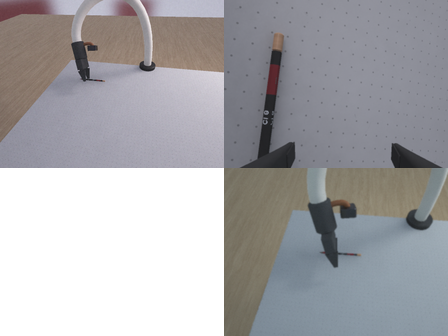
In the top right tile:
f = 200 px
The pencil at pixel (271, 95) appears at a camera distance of 14.6 cm.
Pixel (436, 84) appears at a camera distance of 22.9 cm.
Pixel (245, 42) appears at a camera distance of 14.8 cm.
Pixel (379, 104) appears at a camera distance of 19.4 cm.
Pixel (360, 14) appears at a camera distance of 19.1 cm.
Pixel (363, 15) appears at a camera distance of 19.2 cm.
